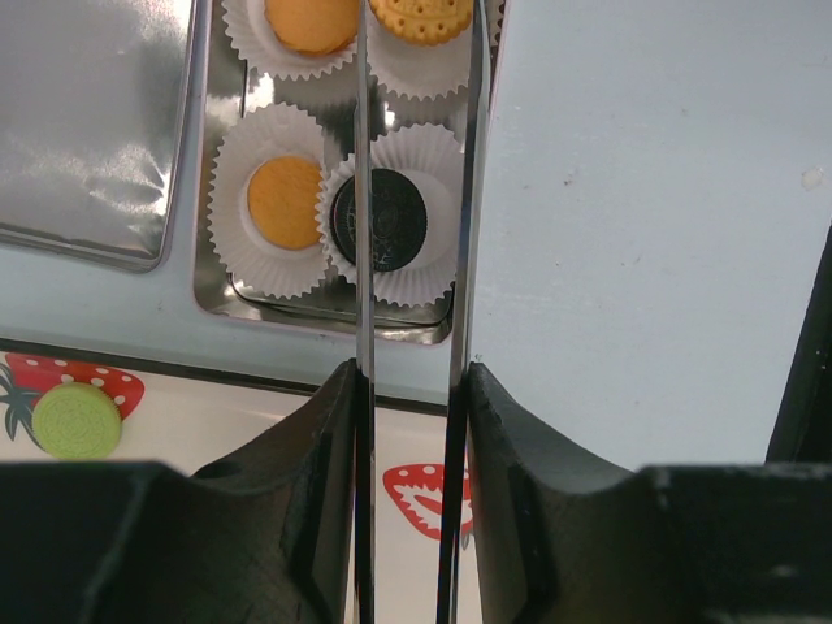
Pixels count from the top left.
Q1. If the green cookie at pixel (74,420) had to be moved to sit on the centre marker, should it go left or right?
A1. Right

Q2. Turned upside down by a half turn, would the image show the open tin at pixel (215,280) in its right half?
A2. Yes

Q3. With the camera looking straight north, which compass direction, west or east, leads from the black cookie at pixel (384,219) toward the green cookie at pixel (74,420)?
A3. West

Q4. Does hugging the left side of the frame give more or less clearance from the open tin at pixel (215,280) than hugging the right side?
A4. Less

